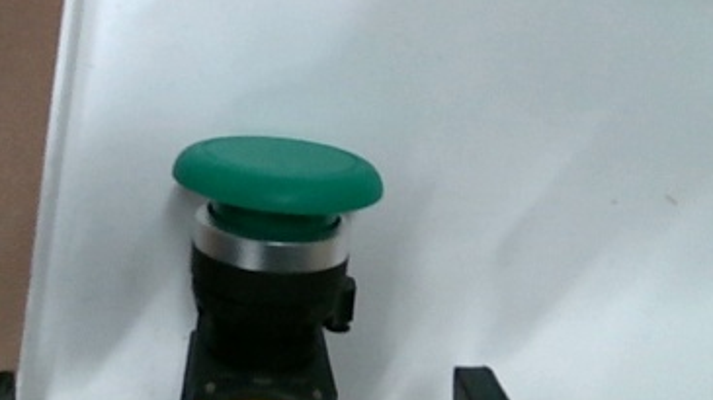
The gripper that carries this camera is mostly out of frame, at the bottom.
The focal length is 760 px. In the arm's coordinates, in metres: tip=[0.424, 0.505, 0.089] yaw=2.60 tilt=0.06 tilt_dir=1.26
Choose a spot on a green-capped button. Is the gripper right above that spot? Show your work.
Green-capped button: at (264, 299)
Going straight down, the gripper lands at: (236, 352)
Offset right in the picture ~ 0.007 m
Offset up in the picture ~ 0.011 m
Picture right, in the arm's axes = (cos(yaw), sin(yaw)) = (cos(2.60), sin(2.60)) = (-0.857, 0.516)
Picture up, in the arm's axes = (-sin(yaw), cos(yaw)) = (-0.516, -0.857)
Move = offset right * picture right + offset up * picture up = 0.007 * (-0.857, 0.516) + 0.011 * (-0.516, -0.857) = (-0.012, -0.006) m
New position = tip + move = (0.424, 0.505) + (-0.012, -0.006) = (0.412, 0.499) m
Length of the move = sqrt((-0.012)**2 + (-0.006)**2) = 0.013 m
Lined up (within 0.02 m)? 0.013 < 0.02, so yes
